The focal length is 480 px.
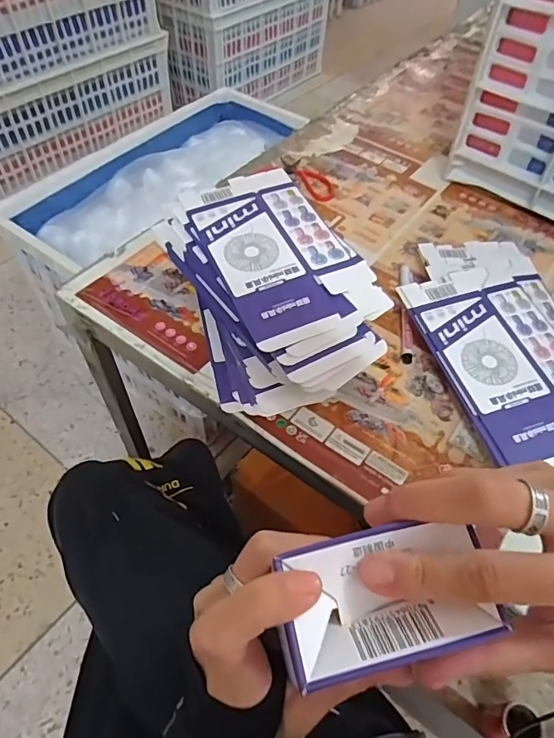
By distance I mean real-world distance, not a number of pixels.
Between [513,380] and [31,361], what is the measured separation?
4.176 feet

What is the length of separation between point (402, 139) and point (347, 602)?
748 millimetres

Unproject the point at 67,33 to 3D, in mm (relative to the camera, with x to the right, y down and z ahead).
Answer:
(-647, -1036, 1494)

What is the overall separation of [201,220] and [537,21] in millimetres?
428

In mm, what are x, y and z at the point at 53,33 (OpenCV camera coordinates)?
(-676, -1015, 1463)

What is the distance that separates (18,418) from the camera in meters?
1.231

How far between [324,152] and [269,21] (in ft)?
6.018

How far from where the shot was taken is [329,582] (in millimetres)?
185

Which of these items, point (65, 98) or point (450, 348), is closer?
point (450, 348)

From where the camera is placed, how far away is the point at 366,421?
44.6 cm

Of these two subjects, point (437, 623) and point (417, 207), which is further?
point (417, 207)

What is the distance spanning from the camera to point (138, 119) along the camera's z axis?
5.998 ft

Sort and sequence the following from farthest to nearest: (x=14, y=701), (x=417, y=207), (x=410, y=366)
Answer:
(x=14, y=701), (x=417, y=207), (x=410, y=366)

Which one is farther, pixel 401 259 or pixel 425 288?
pixel 401 259

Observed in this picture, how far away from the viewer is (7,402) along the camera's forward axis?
126.2 cm

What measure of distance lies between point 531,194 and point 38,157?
1558 millimetres

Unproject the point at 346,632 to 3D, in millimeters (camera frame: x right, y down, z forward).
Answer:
(26, 99, 182)

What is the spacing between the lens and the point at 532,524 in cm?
17.5

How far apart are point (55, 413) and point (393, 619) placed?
48.10 inches

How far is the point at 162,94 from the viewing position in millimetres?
1836

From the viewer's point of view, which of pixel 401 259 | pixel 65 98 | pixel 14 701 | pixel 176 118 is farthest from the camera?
pixel 65 98

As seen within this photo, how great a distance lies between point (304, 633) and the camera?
173mm

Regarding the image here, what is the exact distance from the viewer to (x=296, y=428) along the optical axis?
43.8cm
